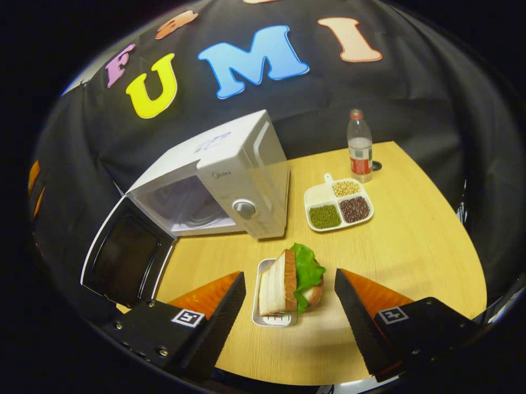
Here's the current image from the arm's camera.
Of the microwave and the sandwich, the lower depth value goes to the sandwich.
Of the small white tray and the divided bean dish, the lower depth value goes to the small white tray.
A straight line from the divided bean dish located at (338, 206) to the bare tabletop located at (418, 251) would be twenty-one centimetres long.
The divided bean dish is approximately sixteen centimetres in width.
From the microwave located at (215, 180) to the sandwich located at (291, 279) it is twenty centimetres.
